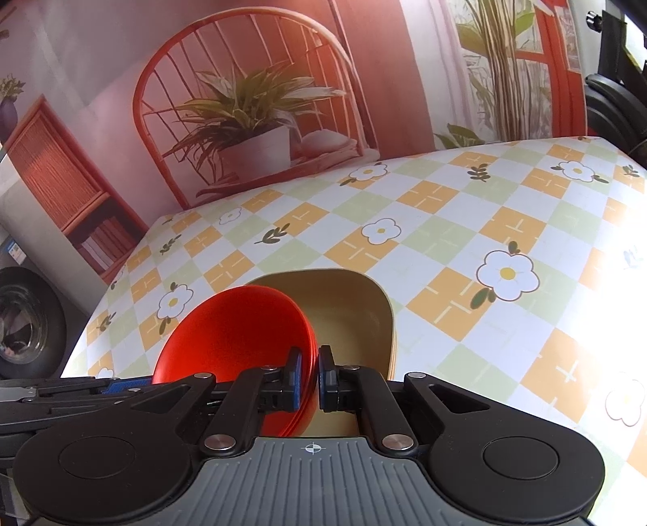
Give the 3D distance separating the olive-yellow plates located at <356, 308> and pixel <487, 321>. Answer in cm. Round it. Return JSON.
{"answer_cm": 10}
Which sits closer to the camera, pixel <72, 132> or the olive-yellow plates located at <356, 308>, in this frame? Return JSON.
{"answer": "olive-yellow plates located at <356, 308>"}
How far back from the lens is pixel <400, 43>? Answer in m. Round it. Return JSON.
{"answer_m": 0.37}
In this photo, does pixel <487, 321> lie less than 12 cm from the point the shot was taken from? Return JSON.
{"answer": false}
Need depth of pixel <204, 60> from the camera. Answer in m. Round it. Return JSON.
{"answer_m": 0.38}
